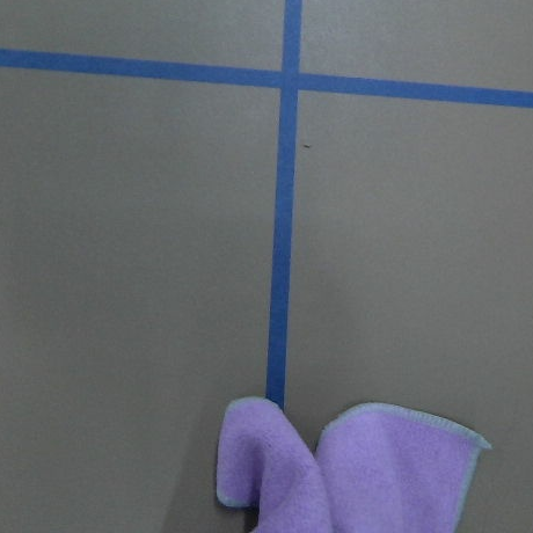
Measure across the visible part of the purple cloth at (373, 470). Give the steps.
Actual size ≈ 13.7 cm
Opposite edges: (218, 464), (472, 474)
Apparent size = √((472 − 218)² + (474 − 464)²) = 254 px
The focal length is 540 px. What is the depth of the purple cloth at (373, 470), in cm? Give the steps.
Depth = focal length × actual size ÷ apparent size = 540 × 13.7 ÷ 254 = 29.1 cm
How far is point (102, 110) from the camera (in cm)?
29.3
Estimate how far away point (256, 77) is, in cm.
30.5
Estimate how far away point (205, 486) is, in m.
0.278
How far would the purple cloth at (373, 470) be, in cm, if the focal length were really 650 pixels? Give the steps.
Depth = focal length × actual size ÷ apparent size = 650 × 13.7 ÷ 254 = 35.1 cm
